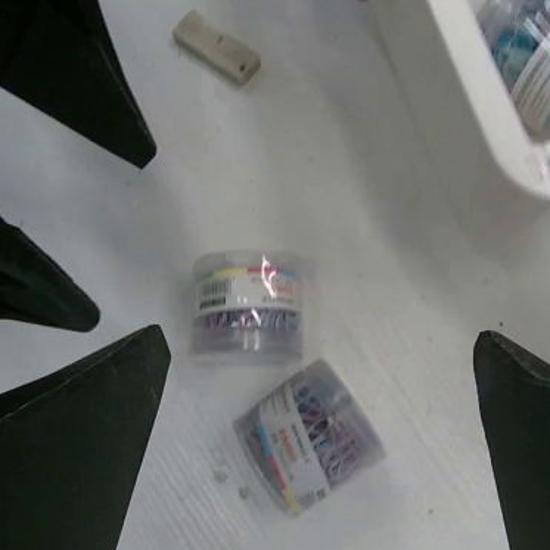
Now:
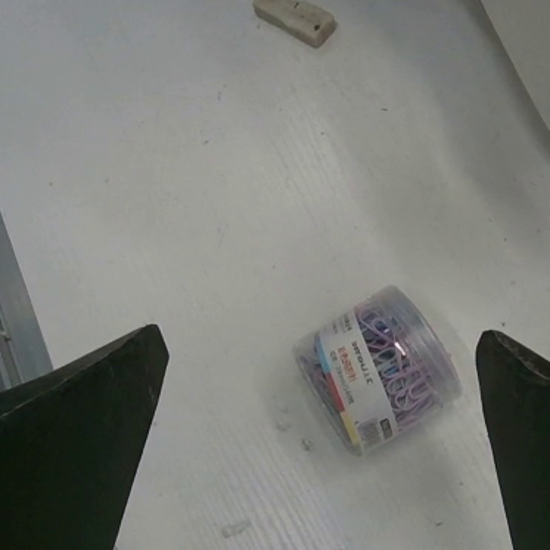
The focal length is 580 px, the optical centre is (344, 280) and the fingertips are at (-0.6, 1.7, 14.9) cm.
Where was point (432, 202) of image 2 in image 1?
[356, 260]
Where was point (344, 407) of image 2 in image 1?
[284, 483]
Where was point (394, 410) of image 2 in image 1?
[328, 479]
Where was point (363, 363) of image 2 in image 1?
[301, 444]
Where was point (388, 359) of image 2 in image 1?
[322, 430]
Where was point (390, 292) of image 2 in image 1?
[320, 367]
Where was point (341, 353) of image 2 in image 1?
[281, 435]
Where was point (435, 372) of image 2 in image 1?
[362, 443]
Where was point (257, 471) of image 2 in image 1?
[198, 520]
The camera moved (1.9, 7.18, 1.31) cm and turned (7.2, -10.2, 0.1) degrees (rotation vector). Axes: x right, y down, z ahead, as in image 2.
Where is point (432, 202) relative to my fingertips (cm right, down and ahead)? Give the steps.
Same point in image 1: (356, 260)
Lens distortion: small
Without the rotation = (356, 260) rotated by (-7.2, 10.2, -0.1) degrees = (461, 333)
Parallax in y = 333 − 202 = 131 px
Pixels from centre = 333 − 280 = 53 px
Depth = (focal length × move down − pixels from centre × move ahead) ÷ parallax = (580 × 7.18 − 53 × 1.31) ÷ 131 = (4164.4 − 69.43) ÷ 131 = 4094.97 ÷ 131 = 31.3 cm
Right of the camera = (x − centre x) × depth ÷ focal length = (432 − 344) × 31.3 ÷ 580 = 4.7 cm
Down from the camera = (y − centre y) × depth ÷ focal length = (202 − 280) × 31.3 ÷ 580 = -4.2 cm
Offset = (right, down, depth) − fingertips = (4.7, -4.2, 31.3) − (-0.6, 1.7, 14.9) = (5.3, -5.9, 16.4) cm
Between the fingers? no
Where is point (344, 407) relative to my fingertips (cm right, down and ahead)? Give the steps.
Same point in image 1: (284, 483)
Lens distortion: small
Without the rotation = (284, 483) rotated by (-7.2, 10.2, -0.1) degrees = (388, 569)
Parallax in y = 569 − 407 = 162 px
Pixels from centre = 569 − 280 = 289 px
Depth = (focal length × move down − pixels from centre × move ahead) ÷ parallax = (580 × 7.18 − 289 × 1.31) ÷ 162 = (4164.4 − 378.59) ÷ 162 = 3785.81 ÷ 162 = 23.4 cm
Right of the camera = (x − centre x) × depth ÷ focal length = (344 − 344) × 23.4 ÷ 580 = 0.0 cm
Down from the camera = (y − centre y) × depth ÷ focal length = (407 − 280) × 23.4 ÷ 580 = 5.1 cm
Offset = (right, down, depth) − fingertips = (0.0, 5.1, 23.4) − (-0.6, 1.7, 14.9) = (0.6, 3.4, 8.5) cm
Between the fingers? no
